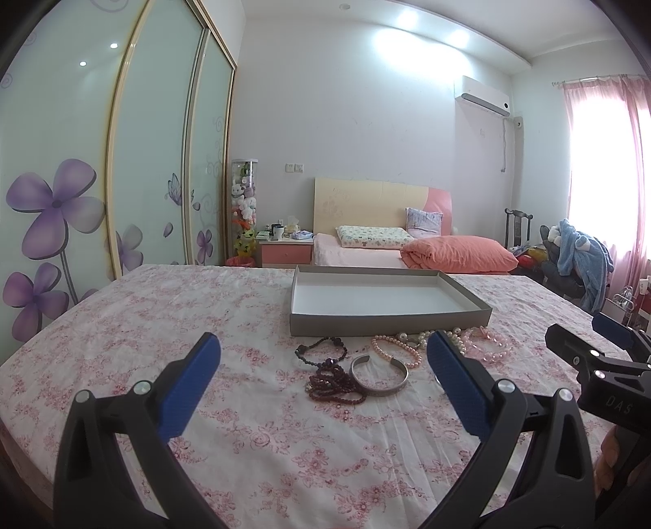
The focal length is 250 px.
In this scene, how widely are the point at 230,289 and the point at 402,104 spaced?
8.629 feet

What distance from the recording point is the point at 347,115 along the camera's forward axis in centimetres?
216.0

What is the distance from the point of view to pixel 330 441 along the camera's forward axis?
172 millimetres

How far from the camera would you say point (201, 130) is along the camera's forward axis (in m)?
1.51

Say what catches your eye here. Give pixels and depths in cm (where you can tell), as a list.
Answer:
- black bead bracelet (321, 349)
- dark red bead strand (330, 384)
- broad open silver cuff (379, 376): 25.6 cm

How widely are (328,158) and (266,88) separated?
1.00 meters

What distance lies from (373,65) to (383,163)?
1155 mm

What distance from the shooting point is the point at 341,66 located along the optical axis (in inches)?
78.04

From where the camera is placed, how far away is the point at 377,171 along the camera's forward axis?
2356 mm

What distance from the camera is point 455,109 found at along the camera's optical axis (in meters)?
2.18

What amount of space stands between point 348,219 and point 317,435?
2299 mm

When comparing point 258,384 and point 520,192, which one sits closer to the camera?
point 258,384

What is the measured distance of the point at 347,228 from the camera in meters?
2.24

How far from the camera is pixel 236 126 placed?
2091 millimetres

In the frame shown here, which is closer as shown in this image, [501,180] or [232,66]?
[232,66]

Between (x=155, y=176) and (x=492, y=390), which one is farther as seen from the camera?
(x=155, y=176)

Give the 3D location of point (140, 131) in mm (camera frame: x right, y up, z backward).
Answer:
(-892, 648, -833)

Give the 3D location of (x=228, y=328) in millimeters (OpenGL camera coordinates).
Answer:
(-136, -91, -330)
